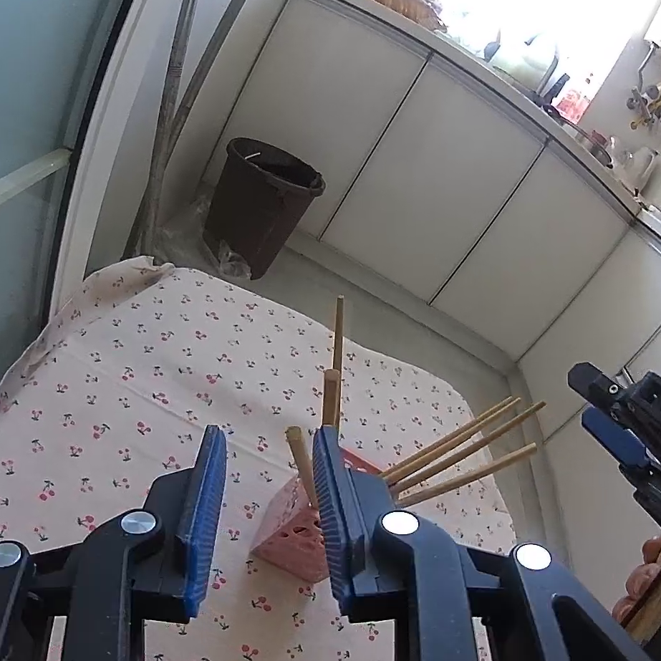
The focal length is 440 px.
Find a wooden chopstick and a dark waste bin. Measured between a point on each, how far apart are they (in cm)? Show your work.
Wooden chopstick: at (480, 473), depth: about 28.5 cm
Dark waste bin: at (266, 188), depth: about 96.1 cm
Offset across the image: about 45.6 cm
Depth offset = 96.1 - 28.5 = 67.6 cm
Distance = sqrt(offset across the image^2 + depth offset^2) = sqrt(45.6^2 + 67.6^2) = 81.5 cm
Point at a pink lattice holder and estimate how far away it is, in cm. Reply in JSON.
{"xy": [286, 541], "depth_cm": 31.8}
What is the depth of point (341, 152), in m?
1.146
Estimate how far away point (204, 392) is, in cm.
45.6
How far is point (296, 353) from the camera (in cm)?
56.4
